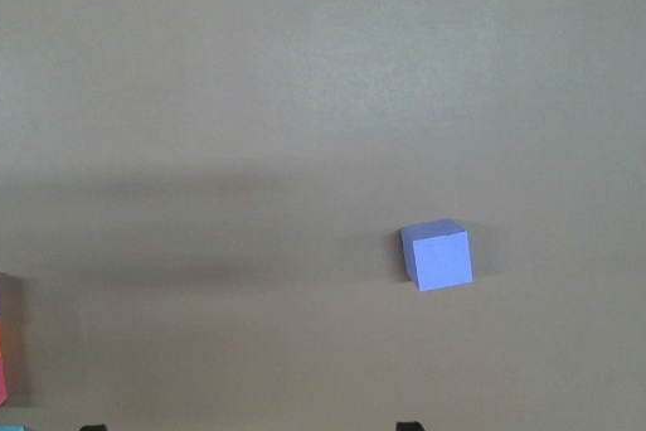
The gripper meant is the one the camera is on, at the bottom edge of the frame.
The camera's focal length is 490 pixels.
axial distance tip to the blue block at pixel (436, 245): 36.0 centimetres.
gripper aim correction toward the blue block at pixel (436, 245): 17.4 centimetres right, then 2.6 centimetres up.
